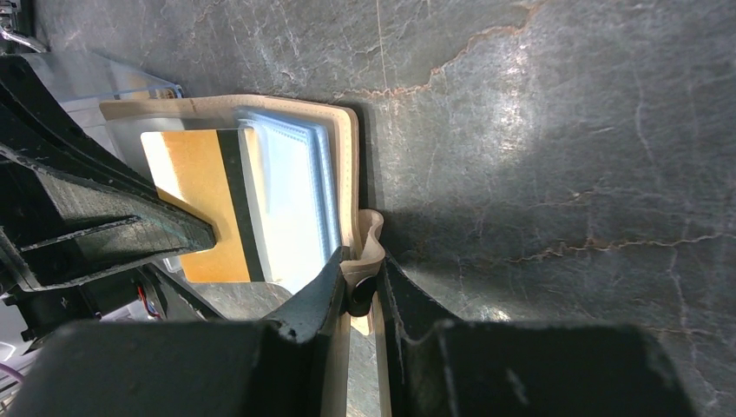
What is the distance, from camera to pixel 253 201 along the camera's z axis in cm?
18.2

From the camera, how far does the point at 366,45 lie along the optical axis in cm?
11.9

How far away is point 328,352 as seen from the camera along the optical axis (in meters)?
0.067

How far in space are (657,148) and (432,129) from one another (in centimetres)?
5.6

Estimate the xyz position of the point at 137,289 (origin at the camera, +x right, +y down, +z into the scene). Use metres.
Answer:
(-0.336, 0.117, 0.546)

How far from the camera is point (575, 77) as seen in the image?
0.083m

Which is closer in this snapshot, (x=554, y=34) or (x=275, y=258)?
(x=554, y=34)

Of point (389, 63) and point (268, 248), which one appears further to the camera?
point (268, 248)

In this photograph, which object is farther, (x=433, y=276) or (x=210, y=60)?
(x=210, y=60)

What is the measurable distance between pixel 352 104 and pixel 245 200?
80 mm

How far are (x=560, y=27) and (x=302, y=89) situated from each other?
96mm

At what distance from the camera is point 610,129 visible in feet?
0.268

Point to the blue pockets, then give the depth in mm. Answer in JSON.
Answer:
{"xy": [294, 199], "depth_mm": 162}

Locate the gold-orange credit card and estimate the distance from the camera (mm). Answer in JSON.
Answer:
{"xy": [193, 195], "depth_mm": 182}

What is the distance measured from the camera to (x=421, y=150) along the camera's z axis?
0.392 feet

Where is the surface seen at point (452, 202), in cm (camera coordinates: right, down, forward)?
(2.7, -0.2, 11.9)

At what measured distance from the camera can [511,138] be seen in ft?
0.321

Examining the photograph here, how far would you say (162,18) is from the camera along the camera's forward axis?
20.9cm
